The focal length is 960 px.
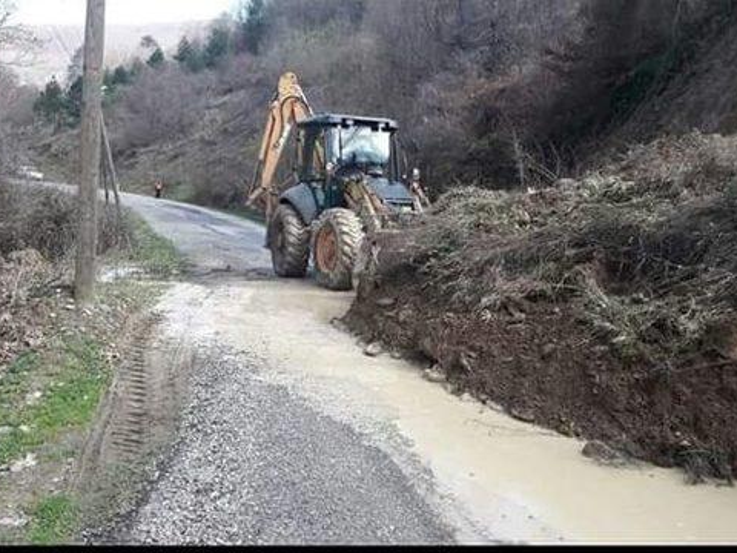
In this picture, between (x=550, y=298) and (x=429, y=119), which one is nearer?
(x=550, y=298)

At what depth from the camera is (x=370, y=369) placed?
9.41 metres

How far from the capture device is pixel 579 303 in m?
8.15

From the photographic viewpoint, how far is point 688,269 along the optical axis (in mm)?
7784

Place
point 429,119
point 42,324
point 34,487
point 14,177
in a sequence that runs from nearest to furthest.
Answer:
1. point 34,487
2. point 42,324
3. point 14,177
4. point 429,119

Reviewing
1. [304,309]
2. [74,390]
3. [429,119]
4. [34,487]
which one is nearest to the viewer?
[34,487]

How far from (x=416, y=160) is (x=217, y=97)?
46.6m

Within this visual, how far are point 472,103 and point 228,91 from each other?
4705cm

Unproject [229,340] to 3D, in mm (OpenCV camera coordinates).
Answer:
(-1514, 695, 10549)

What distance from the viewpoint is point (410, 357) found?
983cm

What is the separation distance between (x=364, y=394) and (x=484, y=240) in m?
2.53

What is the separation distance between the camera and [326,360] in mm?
9746

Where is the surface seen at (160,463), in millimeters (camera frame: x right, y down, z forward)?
(-1472, 1321, 6862)

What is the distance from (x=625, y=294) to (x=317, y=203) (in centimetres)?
794

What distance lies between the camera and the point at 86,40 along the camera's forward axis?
38.6 ft

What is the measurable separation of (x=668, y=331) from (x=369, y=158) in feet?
28.6

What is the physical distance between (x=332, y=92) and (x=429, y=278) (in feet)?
104

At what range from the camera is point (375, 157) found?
1544 centimetres

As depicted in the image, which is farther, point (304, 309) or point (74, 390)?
point (304, 309)

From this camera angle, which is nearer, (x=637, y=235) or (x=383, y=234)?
(x=637, y=235)

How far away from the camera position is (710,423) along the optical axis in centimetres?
662

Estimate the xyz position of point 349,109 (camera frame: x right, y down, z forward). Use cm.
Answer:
(-74, -644, 3723)

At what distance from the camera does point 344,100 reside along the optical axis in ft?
127
